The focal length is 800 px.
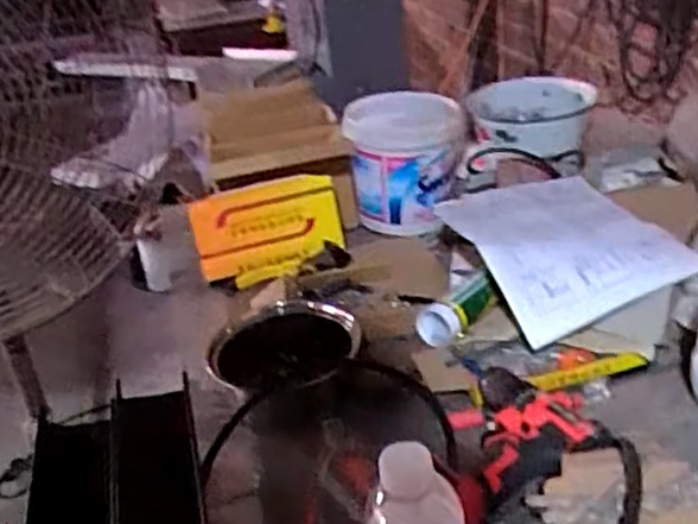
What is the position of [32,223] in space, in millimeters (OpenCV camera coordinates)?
(-464, -56, 1218)

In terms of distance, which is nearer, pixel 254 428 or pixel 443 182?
pixel 254 428

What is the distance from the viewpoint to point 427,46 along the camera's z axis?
2133 mm

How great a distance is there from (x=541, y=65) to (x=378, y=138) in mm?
659

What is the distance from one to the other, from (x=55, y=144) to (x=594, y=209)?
76.7 centimetres

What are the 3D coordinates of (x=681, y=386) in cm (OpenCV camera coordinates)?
(34.4, 12.9, 80.1)

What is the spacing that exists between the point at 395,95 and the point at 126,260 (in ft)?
5.02

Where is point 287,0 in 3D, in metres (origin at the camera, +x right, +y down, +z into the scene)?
(-0.141, -0.613, 1.906)

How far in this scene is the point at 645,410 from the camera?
0.78 meters

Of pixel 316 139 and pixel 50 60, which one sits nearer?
pixel 316 139

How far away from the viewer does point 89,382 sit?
2.03 m

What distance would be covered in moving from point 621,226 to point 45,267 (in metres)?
0.83

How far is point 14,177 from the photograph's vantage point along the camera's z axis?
3.754 feet

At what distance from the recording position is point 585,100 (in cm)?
128.8

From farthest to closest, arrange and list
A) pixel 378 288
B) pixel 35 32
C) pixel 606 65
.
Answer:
pixel 35 32 > pixel 606 65 > pixel 378 288

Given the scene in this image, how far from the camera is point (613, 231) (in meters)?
0.85

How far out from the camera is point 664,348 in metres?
0.84

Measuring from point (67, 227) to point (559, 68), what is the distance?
0.95m

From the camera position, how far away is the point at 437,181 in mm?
1098

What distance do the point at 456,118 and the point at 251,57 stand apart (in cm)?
81.1

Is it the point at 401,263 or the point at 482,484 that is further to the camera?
the point at 401,263

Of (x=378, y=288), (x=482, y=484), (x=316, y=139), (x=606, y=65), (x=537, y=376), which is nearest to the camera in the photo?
(x=482, y=484)

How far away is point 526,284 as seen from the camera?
80.5 centimetres
